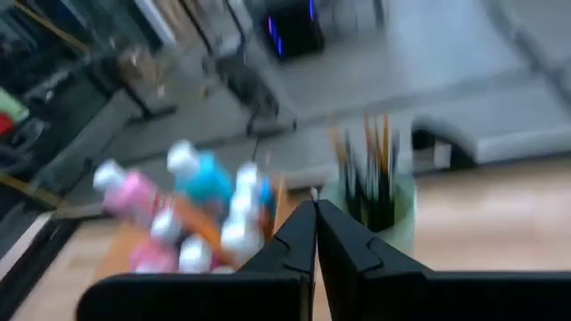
Depth estimate for the point at (x=185, y=97), please.
a: 6.7 ft
b: 4.5 ft
c: 10.0 ft
d: 14.9 ft
c
Depth of the point at (x=95, y=171) from the viewer?
a: 36.9 ft
b: 8.7 ft
c: 17.9 ft
d: 75.9 ft
b
For this image, determine the depth of the point at (x=497, y=285).
a: 0.3 ft
b: 0.2 ft
c: 0.1 ft
c
Please give distance of the point at (x=95, y=171) from the point at (x=497, y=285).
a: 3.6 ft
b: 10.5 ft
c: 6.1 ft
b
How much greater is the camera distance to the point at (x=25, y=53) than to the point at (x=264, y=167)?
a: 1.3 ft
b: 3.7 ft
c: 2.2 ft
b
what's the real distance the point at (x=30, y=86) to the point at (x=185, y=97)
a: 1.9 ft
b: 8.3 ft
c: 3.1 ft
d: 5.1 ft
d
